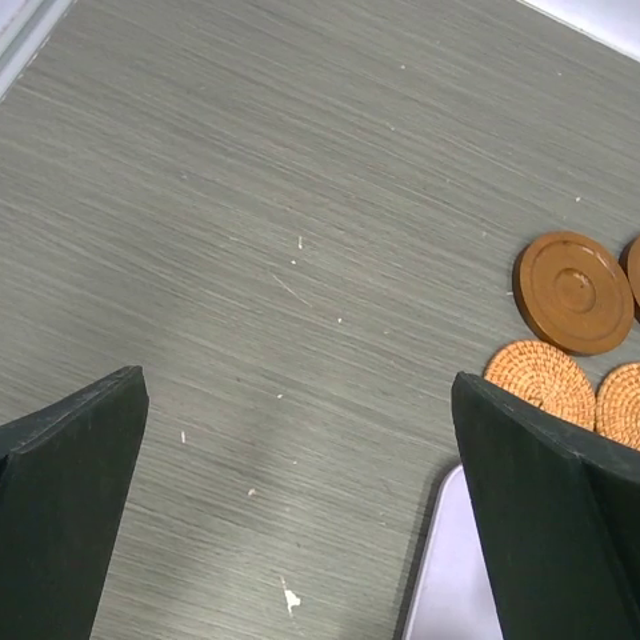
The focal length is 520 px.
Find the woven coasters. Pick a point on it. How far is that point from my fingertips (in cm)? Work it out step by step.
Where the fingertips would meet: pixel (297, 381), depth ≈ 14.9 cm
Woven coasters: pixel (539, 382), depth ≈ 40.2 cm
Ahead = object depth − fingertip depth = 40.2 − 14.9 = 25.3 cm
Right of the fingertips ≈ 18.3 cm
Down from the fingertips ≈ 2.9 cm
Total distance = √(ahead² + right² + down²) = √(25.3² + 18.3² + 2.9²) = 31.4 cm
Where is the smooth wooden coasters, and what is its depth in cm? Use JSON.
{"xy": [572, 291], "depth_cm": 43.7}
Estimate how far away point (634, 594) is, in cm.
6.9
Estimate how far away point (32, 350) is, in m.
0.33
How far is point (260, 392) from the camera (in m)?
0.36
